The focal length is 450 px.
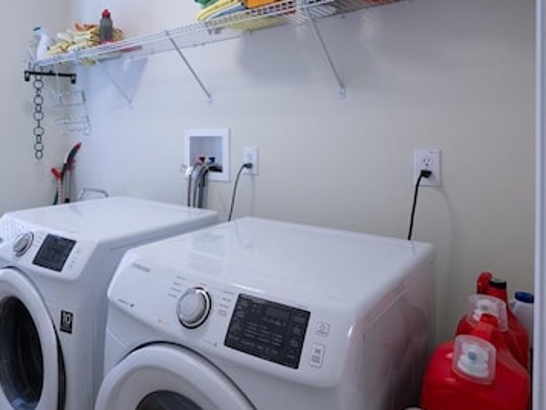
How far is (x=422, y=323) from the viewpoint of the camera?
1.22 meters

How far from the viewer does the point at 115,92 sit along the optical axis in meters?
2.52

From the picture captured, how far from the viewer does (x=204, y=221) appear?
1703mm

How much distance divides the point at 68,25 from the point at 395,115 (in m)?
2.29

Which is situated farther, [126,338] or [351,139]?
[351,139]

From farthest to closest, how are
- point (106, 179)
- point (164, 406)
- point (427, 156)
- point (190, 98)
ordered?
point (106, 179), point (190, 98), point (427, 156), point (164, 406)

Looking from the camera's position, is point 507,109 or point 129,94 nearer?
point 507,109

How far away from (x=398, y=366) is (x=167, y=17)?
1.96m

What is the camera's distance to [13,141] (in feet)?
8.45

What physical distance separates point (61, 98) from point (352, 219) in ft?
6.86

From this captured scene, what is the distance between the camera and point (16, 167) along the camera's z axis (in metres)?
2.59

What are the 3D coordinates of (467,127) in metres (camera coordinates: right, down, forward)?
(0.58, -0.23, 1.51)

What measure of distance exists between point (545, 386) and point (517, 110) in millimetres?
1105

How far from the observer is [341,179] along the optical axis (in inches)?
69.0

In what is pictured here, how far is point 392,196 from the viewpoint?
1648 millimetres

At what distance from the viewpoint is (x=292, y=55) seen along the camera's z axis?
1.84 meters

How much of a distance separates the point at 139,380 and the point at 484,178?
1.17 metres

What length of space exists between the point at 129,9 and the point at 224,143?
3.39ft

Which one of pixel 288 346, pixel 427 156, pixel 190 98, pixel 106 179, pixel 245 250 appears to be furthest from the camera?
pixel 106 179

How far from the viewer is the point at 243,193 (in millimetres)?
2007

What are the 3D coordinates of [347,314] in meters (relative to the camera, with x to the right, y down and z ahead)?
(0.13, 0.20, 0.84)

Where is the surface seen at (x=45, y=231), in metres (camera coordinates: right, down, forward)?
(-0.76, 0.09, 1.40)

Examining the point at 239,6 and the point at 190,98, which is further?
the point at 190,98
